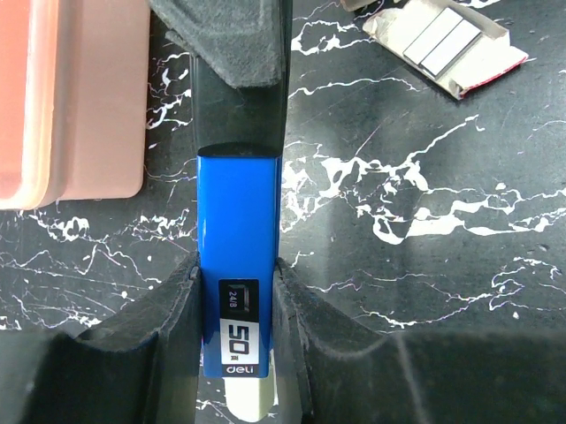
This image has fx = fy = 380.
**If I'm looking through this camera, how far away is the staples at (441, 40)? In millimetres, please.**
about 237 mm

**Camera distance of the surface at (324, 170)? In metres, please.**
about 0.272 m

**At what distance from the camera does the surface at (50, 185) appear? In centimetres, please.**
about 23.8 cm

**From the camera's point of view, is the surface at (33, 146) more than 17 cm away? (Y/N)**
Y

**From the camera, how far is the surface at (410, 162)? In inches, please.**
about 9.8 in

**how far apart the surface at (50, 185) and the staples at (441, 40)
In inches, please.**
about 10.3 in

